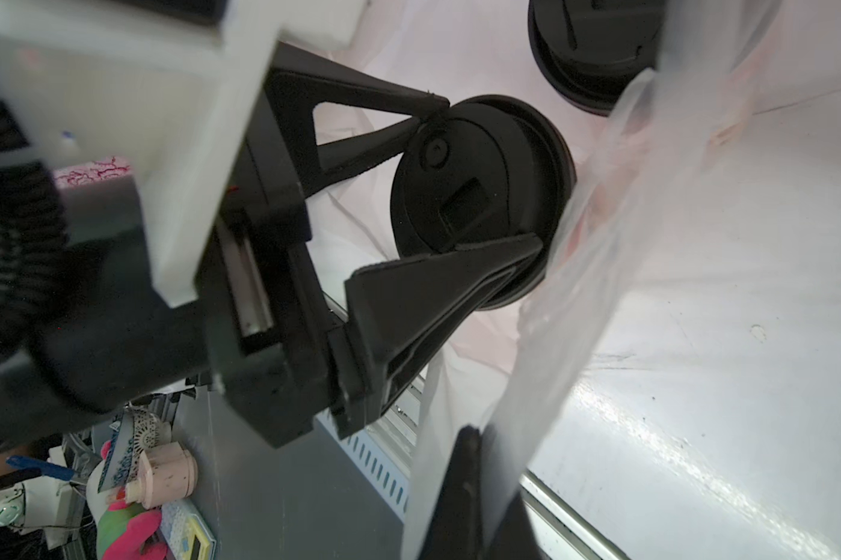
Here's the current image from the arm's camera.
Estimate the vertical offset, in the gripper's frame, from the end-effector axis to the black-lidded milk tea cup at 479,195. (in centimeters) up 2.5 cm
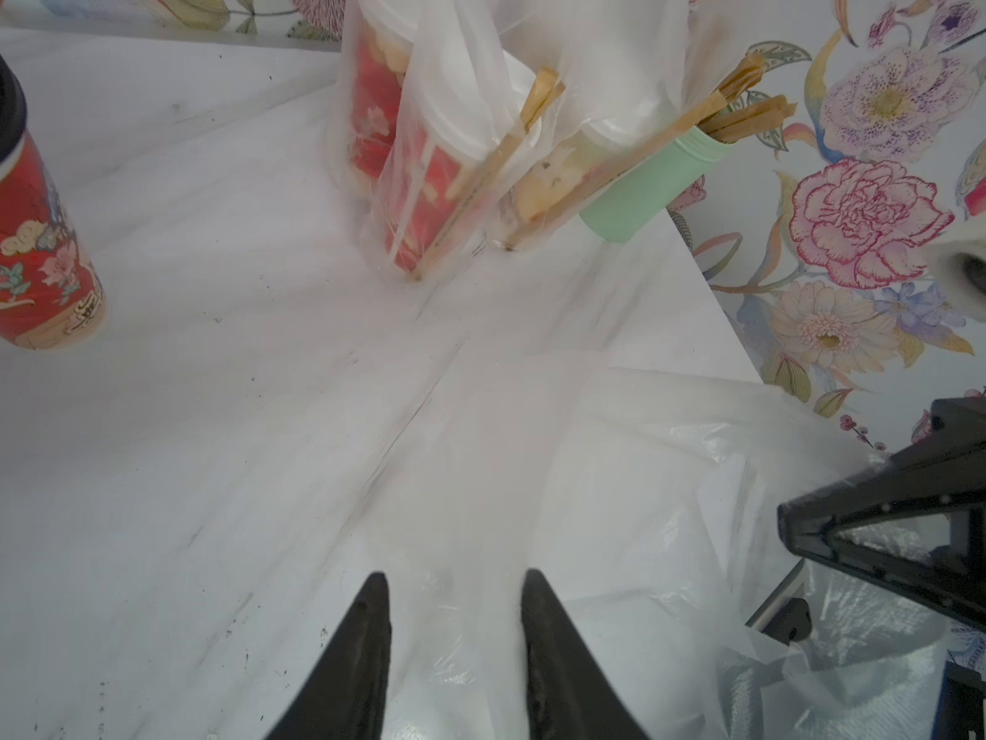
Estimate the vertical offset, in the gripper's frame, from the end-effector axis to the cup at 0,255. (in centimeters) up 4.2 cm
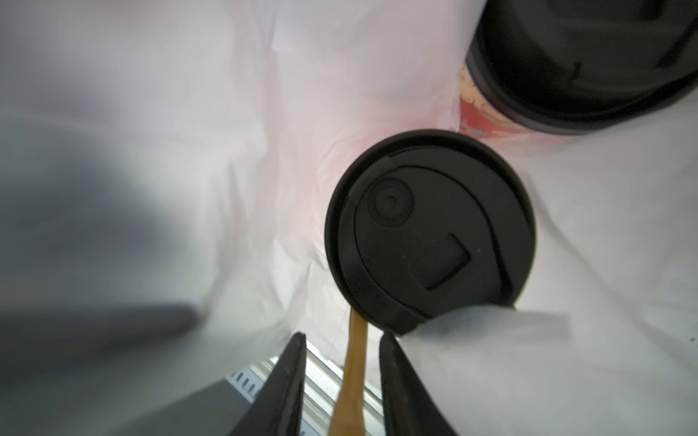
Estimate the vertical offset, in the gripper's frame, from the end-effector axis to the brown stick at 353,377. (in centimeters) down 1.0 cm
